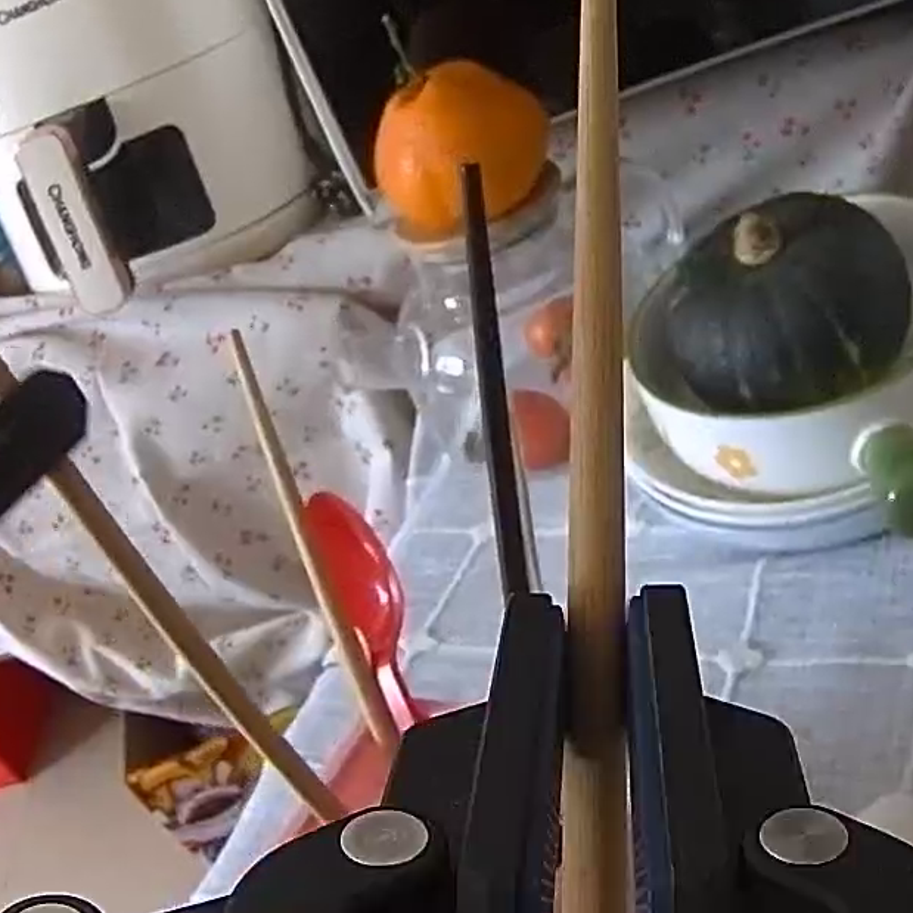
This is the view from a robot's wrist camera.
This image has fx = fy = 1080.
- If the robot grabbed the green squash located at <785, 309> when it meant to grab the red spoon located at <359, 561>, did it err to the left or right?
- right
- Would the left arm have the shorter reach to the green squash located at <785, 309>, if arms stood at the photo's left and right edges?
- no
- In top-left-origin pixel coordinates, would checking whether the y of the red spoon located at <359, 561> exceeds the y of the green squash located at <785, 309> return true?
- yes
